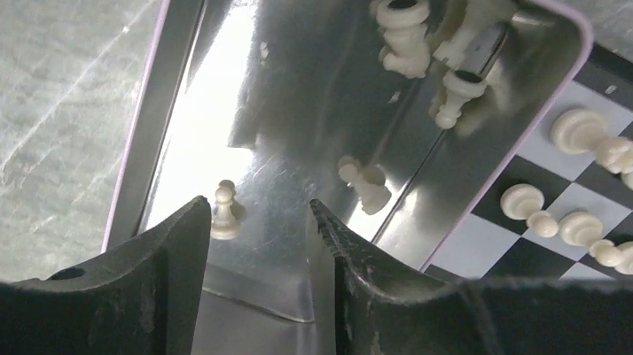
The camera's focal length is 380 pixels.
From the hand's current position, the white pawn near x=523, y=199 is to the right.
The depth at the white pawn near x=523, y=199 is 0.156 m.
